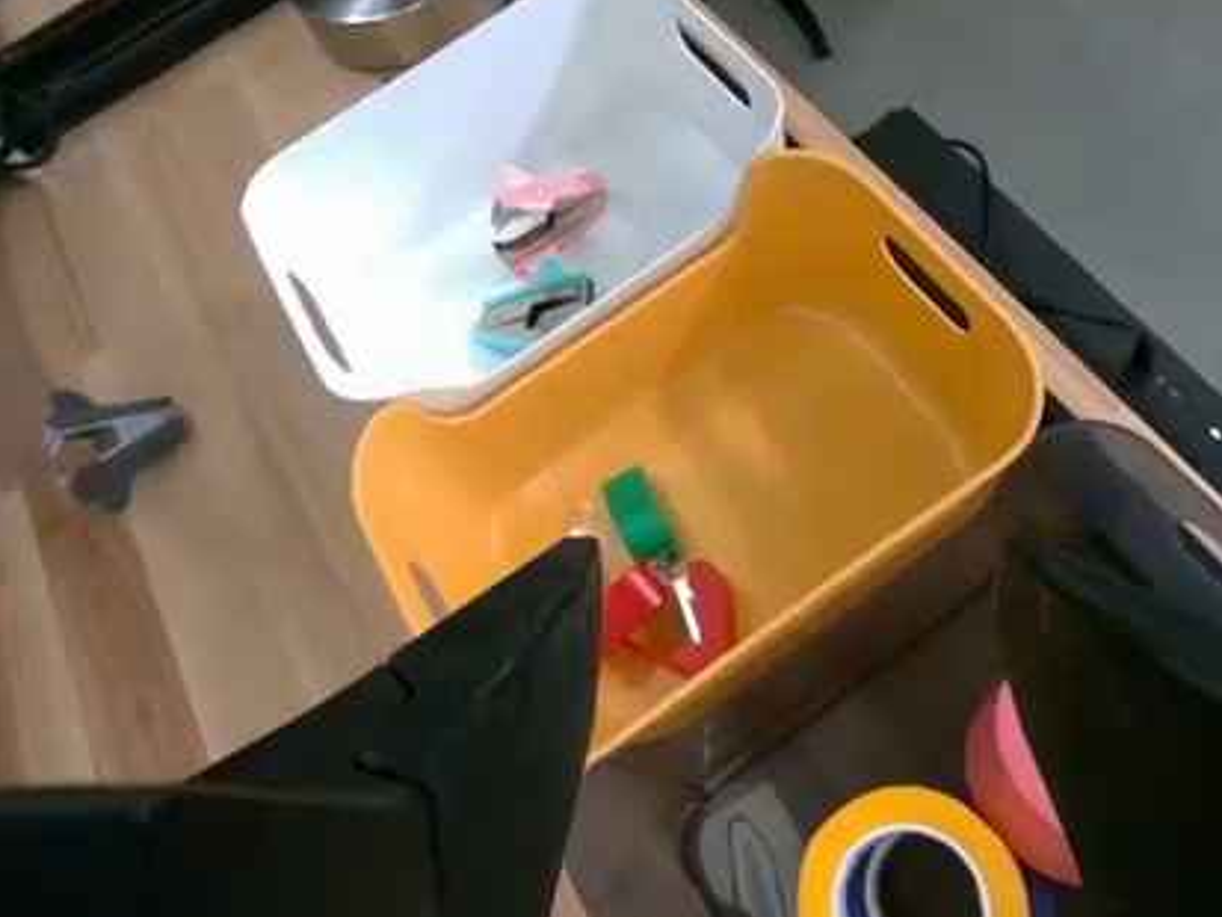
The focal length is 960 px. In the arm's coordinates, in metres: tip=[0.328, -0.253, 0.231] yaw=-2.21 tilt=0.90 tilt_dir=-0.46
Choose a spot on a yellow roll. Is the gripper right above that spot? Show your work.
Yellow roll: pixel (906, 868)
Going straight down, the gripper lands at: (906, 793)
Offset right in the image ≈ -0.003 m
Offset up in the image ≈ -0.016 m
Image right, in the arm's axes = (cos(yaw), sin(yaw)) = (cos(-2.21), sin(-2.21)) = (-0.597, -0.803)
Image up, in the arm's axes = (-sin(yaw), cos(yaw)) = (0.803, -0.597)
Move = offset right * image right + offset up * image up = -0.003 * (-0.597, -0.803) + (-0.016) * (0.803, -0.597) = (-0.011, 0.012) m
Target = tip + move = (0.328, -0.253) + (-0.011, 0.012) = (0.317, -0.241) m
Distance to move = sqrt((-0.011)^2 + 0.012^2) = 0.016 m
Lined up (within 0.02 m)? 0.016 < 0.02, so yes
